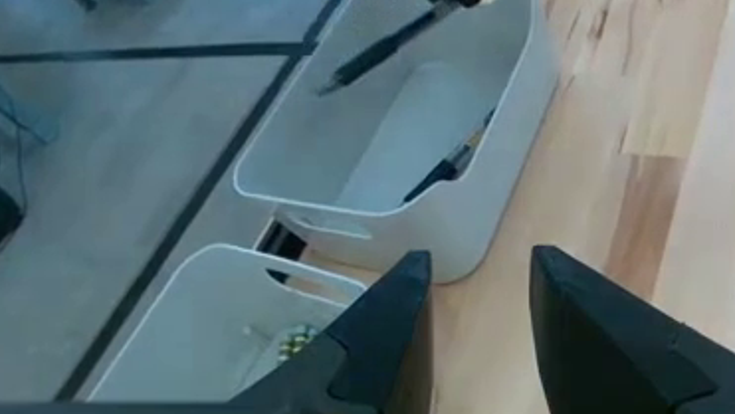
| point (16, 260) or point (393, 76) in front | Point (393, 76). |
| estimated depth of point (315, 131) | 1.4 feet. |
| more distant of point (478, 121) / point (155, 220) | Point (155, 220). |
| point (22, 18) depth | 13.6 feet. |
